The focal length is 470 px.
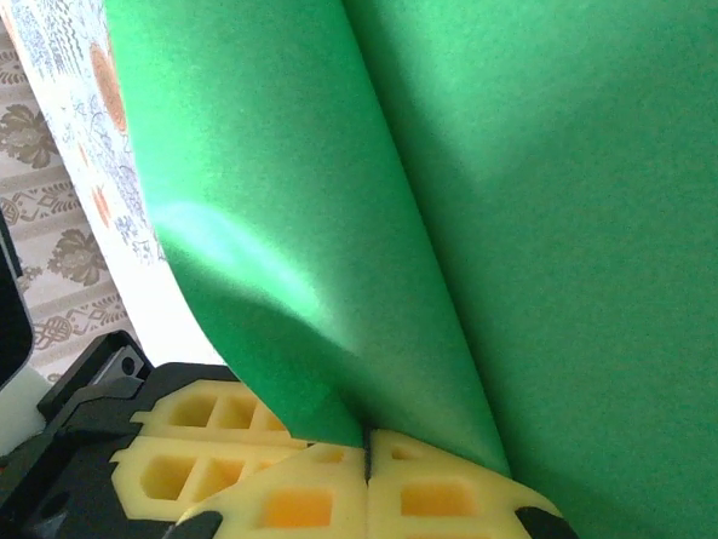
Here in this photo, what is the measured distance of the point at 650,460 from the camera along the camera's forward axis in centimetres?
6.0

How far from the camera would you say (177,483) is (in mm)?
103

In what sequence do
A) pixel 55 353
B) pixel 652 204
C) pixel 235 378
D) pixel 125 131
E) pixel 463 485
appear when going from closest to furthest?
pixel 652 204 < pixel 463 485 < pixel 235 378 < pixel 125 131 < pixel 55 353

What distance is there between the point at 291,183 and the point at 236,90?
0.01 meters

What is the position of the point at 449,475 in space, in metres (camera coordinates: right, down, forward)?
(0.014, 0.031, 0.071)

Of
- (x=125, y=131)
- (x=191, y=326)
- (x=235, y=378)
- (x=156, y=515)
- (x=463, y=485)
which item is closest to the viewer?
(x=463, y=485)

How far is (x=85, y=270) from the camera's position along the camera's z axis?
22.17 inches

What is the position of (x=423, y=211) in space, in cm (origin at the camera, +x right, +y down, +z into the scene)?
(1.0, -0.9, 7.3)

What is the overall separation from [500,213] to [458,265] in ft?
0.04

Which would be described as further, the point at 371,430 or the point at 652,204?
the point at 371,430

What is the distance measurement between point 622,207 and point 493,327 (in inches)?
1.03

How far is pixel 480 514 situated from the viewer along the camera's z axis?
0.06 metres

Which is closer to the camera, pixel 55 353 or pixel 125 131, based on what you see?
pixel 125 131

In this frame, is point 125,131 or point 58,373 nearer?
point 125,131

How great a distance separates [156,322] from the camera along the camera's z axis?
1.246ft

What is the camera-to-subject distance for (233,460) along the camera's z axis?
0.10m

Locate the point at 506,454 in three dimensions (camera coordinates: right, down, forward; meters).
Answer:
(0.025, 0.031, 0.079)

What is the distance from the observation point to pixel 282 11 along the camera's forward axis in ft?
0.21

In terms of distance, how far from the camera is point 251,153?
6.3 centimetres

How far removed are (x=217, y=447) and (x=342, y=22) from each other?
0.09 meters

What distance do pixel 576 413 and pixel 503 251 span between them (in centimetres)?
2.4

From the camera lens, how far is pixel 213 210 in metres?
0.07

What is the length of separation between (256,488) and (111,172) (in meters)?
0.28
